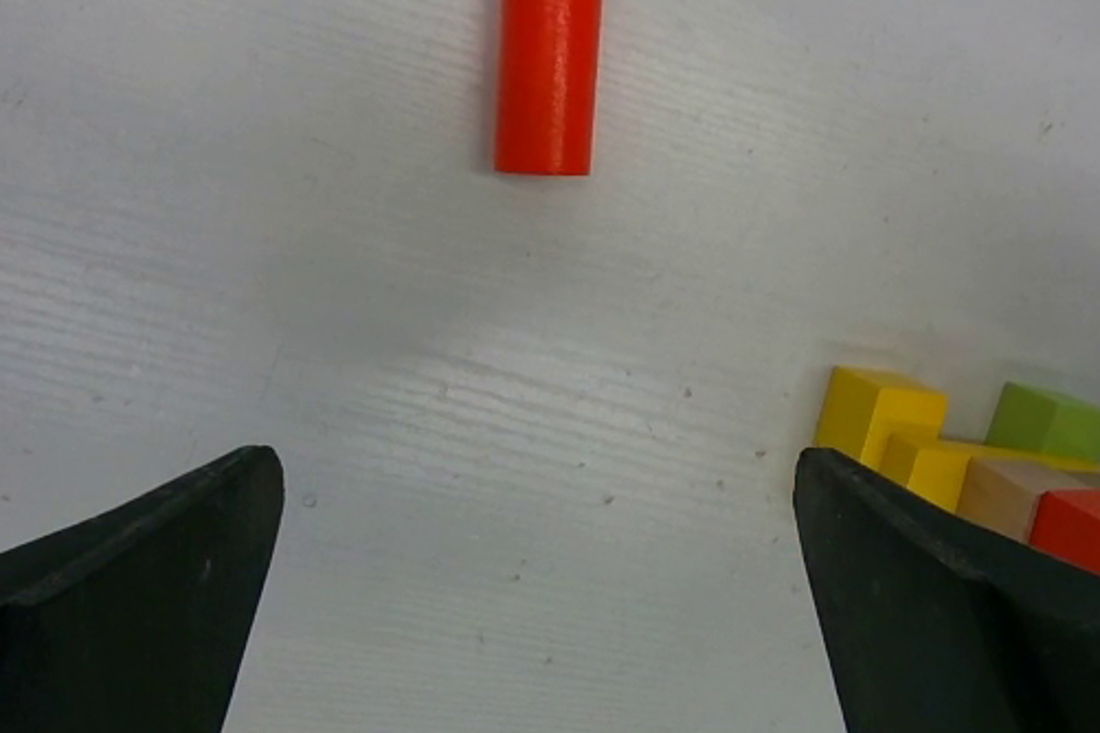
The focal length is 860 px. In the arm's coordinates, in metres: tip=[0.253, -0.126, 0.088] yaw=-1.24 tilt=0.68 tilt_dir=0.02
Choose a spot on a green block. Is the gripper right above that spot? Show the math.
Green block: pixel (1037, 420)
Where the gripper would land: (460, 388)
Offset right in the image ≈ 0.181 m
Offset up in the image ≈ -0.017 m
Image right, in the arm's axes = (cos(yaw), sin(yaw)) = (cos(-1.24), sin(-1.24)) = (0.325, -0.946)
Image up, in the arm's axes = (-sin(yaw), cos(yaw)) = (0.946, 0.325)
Move = offset right × image right + offset up × image up = 0.181 × (0.325, -0.946) + (-0.017) × (0.946, 0.325) = (0.043, -0.177) m
Goal = tip + move = (0.253, -0.126) + (0.043, -0.177) = (0.296, -0.303) m
Distance to move = √(0.043² + (-0.177)²) = 0.182 m
Lined up (within 0.02 m)? 0.182 ≥ 0.02, so no
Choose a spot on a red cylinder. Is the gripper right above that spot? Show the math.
Red cylinder: pixel (550, 20)
Where the gripper would land: (460, 388)
Offset right in the image ≈ 0.019 m
Offset up in the image ≈ 0.093 m
Image right, in the arm's axes = (cos(yaw), sin(yaw)) = (cos(-1.24), sin(-1.24)) = (0.325, -0.946)
Image up, in the arm's axes = (-sin(yaw), cos(yaw)) = (0.946, 0.325)
Move = offset right × image right + offset up × image up = 0.019 × (0.325, -0.946) + 0.093 × (0.946, 0.325) = (0.094, 0.012) m
Goal = tip + move = (0.253, -0.126) + (0.094, 0.012) = (0.347, -0.114) m
Distance to move = √(0.094² + 0.012²) = 0.095 m
Lined up (within 0.02 m)? 0.095 ≥ 0.02, so no
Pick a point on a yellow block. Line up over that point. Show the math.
Yellow block: pixel (872, 404)
Where the gripper would land: (460, 388)
Offset right in the image ≈ 0.116 m
Offset up in the image ≈ -0.006 m
Image right, in the arm's axes = (cos(yaw), sin(yaw)) = (cos(-1.24), sin(-1.24)) = (0.325, -0.946)
Image up, in the arm's axes = (-sin(yaw), cos(yaw)) = (0.946, 0.325)
Move = offset right × image right + offset up × image up = 0.116 × (0.325, -0.946) + (-0.006) × (0.946, 0.325) = (0.032, -0.112) m
Goal = tip + move = (0.253, -0.126) + (0.032, -0.112) = (0.285, -0.238) m
Distance to move = √(0.032² + (-0.112)²) = 0.116 m
Lined up before moving (within 0.02 m)? 0.116 ≥ 0.02, so no
